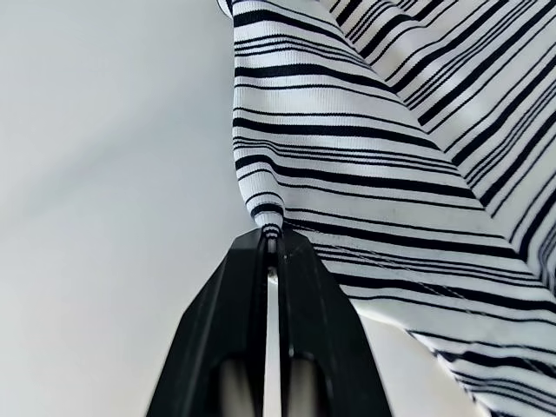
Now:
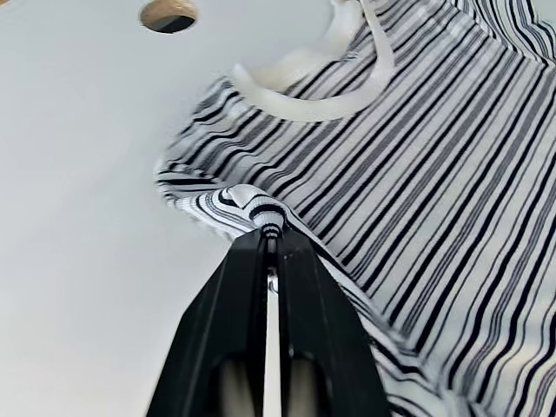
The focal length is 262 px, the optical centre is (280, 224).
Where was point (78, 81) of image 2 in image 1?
out of view
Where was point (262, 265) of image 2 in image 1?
on the gripper
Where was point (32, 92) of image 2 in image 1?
out of view
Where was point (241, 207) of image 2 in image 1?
moved
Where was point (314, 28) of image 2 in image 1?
out of view
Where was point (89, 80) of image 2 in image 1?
out of view
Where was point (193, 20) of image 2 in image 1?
out of view
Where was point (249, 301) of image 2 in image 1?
on the gripper
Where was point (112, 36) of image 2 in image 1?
out of view
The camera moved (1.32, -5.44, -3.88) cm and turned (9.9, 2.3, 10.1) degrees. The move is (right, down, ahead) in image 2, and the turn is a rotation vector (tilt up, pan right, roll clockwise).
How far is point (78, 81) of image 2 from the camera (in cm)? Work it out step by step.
Match in image 1: out of view, so can't triangulate
Estimated depth ~ 18.6 cm
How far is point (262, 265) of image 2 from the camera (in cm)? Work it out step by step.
Match in image 1: it moves with the camera, so can't triangulate
Estimated depth ~ 7.2 cm
